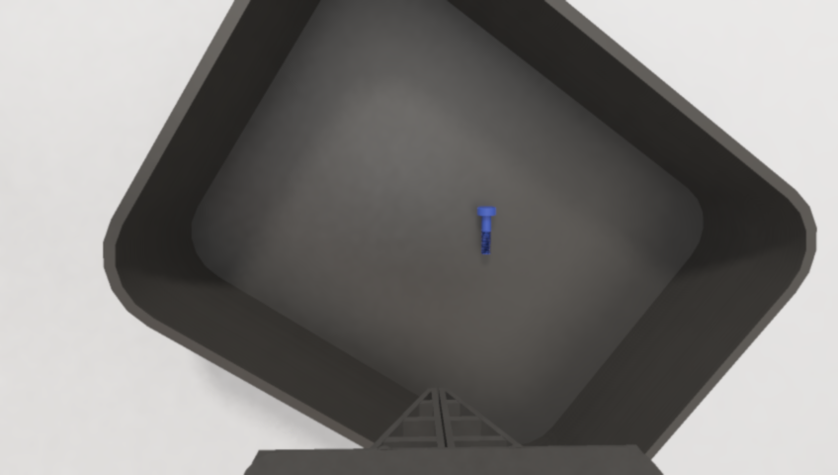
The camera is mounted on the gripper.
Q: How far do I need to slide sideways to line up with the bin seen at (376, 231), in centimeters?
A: left by 3.2 centimeters
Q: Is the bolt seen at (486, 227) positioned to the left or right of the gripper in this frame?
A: right
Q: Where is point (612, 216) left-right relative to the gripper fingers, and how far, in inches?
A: right by 4.6 inches
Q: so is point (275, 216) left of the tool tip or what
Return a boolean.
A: true
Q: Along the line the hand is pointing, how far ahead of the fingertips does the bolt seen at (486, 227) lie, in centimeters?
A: about 9.8 centimeters
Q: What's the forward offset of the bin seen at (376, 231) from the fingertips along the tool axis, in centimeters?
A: about 10.5 centimeters
